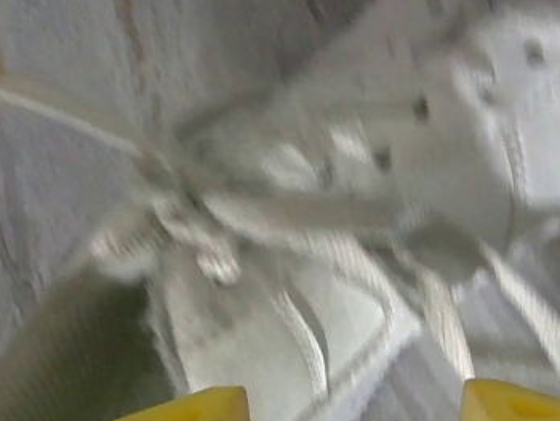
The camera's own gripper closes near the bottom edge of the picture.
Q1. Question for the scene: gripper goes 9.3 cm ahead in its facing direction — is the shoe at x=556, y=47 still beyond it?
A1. No

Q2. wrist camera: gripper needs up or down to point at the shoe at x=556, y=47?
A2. Up

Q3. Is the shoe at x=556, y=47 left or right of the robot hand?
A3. Right

